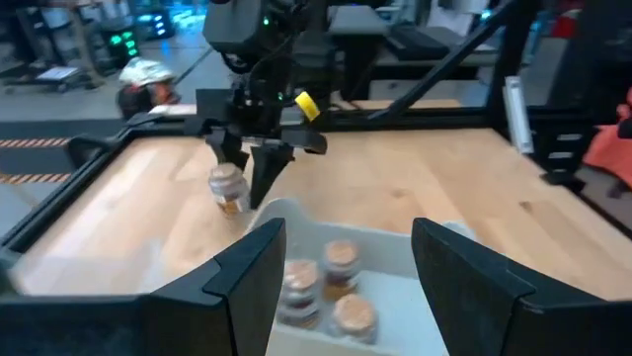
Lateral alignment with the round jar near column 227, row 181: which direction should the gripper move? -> left
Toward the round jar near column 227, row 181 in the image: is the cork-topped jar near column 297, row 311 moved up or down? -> up
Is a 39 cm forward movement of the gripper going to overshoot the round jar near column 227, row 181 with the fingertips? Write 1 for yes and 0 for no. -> 1
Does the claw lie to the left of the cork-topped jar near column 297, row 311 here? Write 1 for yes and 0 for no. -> 0
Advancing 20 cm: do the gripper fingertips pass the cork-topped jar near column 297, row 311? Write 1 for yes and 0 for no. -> 1
